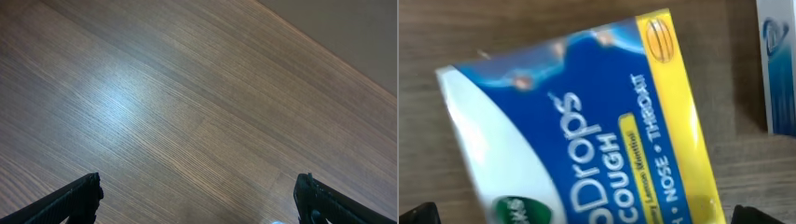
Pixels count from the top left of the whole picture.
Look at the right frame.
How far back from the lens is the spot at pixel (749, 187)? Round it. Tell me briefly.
Estimated at 0.14 m.

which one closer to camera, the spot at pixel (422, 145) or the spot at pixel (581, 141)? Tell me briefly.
The spot at pixel (581, 141), by the look of it.

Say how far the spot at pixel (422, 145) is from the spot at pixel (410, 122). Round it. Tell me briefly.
Roughly 0.01 m.

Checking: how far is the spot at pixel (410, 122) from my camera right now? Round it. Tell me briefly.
Roughly 0.12 m from the viewpoint.

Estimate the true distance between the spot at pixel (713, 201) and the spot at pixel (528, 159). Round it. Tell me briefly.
It comes to 0.06 m.

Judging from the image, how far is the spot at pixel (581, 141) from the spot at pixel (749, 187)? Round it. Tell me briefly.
Approximately 0.09 m.

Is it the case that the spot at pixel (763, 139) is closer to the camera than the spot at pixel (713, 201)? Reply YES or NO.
NO

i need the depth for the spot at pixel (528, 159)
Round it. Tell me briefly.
Somewhere near 0.10 m.

